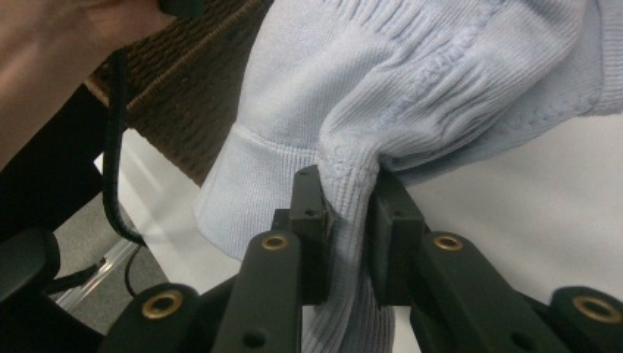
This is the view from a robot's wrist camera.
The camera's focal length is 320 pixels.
**Which is nearest the camera out of the spot at (353, 150) and the spot at (428, 318)?
A) the spot at (353, 150)
B) the spot at (428, 318)**
B)

**Which is nearest the camera out of the spot at (350, 55) and the spot at (31, 327)?
A) the spot at (31, 327)
B) the spot at (350, 55)**
B)

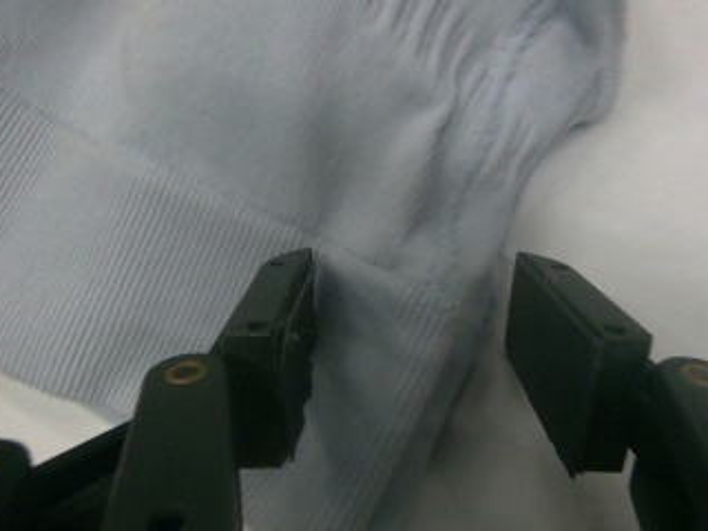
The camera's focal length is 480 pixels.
**Which is nearest the camera out of the spot at (76, 118) and the spot at (144, 505)?
A) the spot at (144, 505)
B) the spot at (76, 118)**
A)

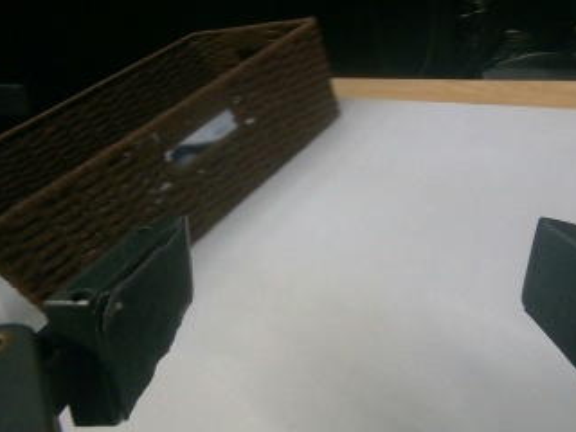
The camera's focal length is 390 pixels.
**Which is nearest the camera out of the spot at (321, 366) and the spot at (342, 137)?
A) the spot at (321, 366)
B) the spot at (342, 137)**
A)

